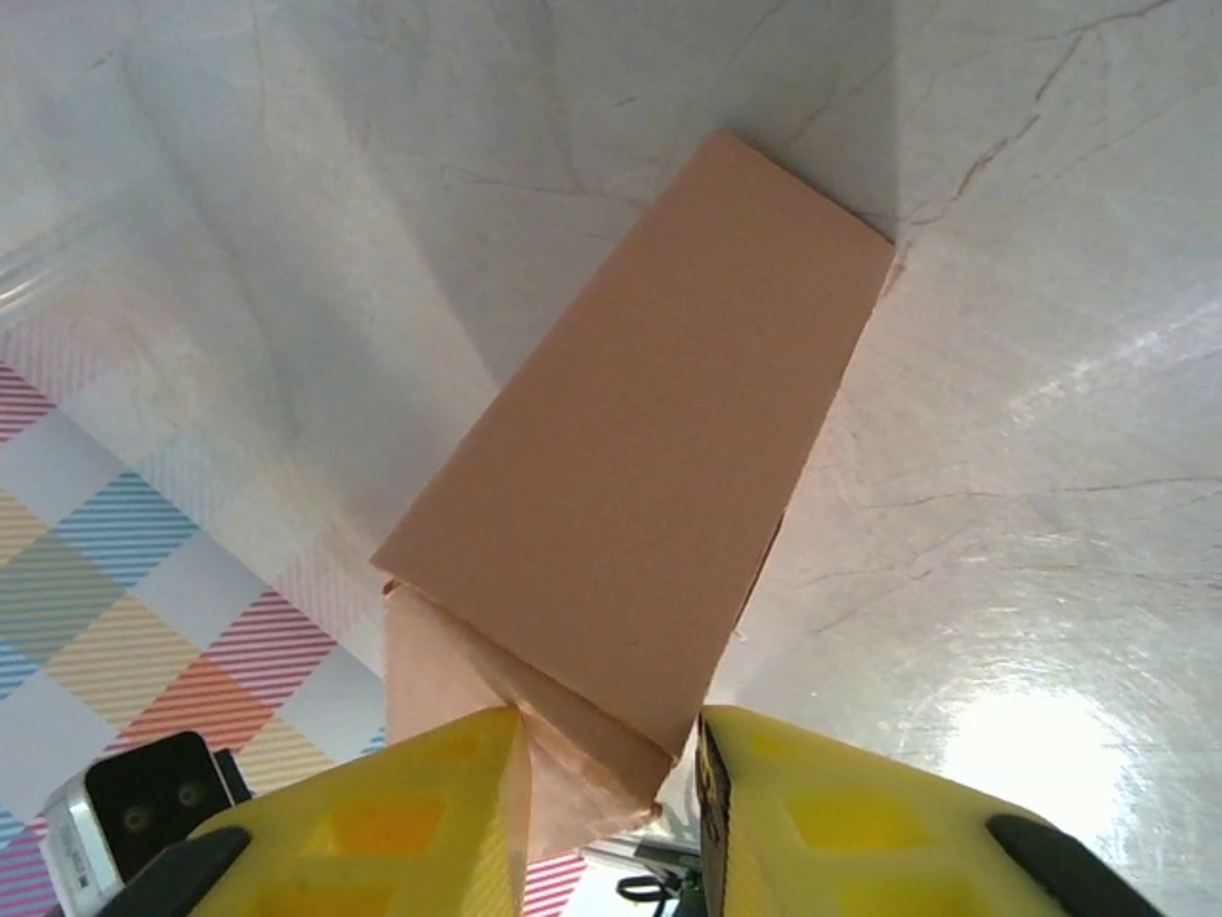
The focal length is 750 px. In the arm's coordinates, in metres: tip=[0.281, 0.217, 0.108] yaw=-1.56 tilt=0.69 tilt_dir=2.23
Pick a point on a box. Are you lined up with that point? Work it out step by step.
Box: pixel (650, 440)
Spot straight below the gripper: (614, 744)
Offset right in the picture ≈ -0.015 m (measured in the arm's xy plane; from this camera angle, the point appears right of the landing spot)
Offset up in the picture ≈ 0.019 m
Picture right, in the arm's axes = (cos(yaw), sin(yaw)) = (cos(-1.56), sin(-1.56)) = (0.011, -1.000)
Picture up, in the arm's axes = (-sin(yaw), cos(yaw)) = (1.000, 0.011)
Move = offset right × picture right + offset up × picture up = -0.015 × (0.011, -1.000) + 0.019 × (1.000, 0.011) = (0.019, 0.015) m
Goal = tip + move = (0.281, 0.217) + (0.019, 0.015) = (0.300, 0.232) m
Length of the move = √(0.019² + 0.015²) = 0.024 m
Lined up (within 0.02 m)? 0.024 ≥ 0.02, so no
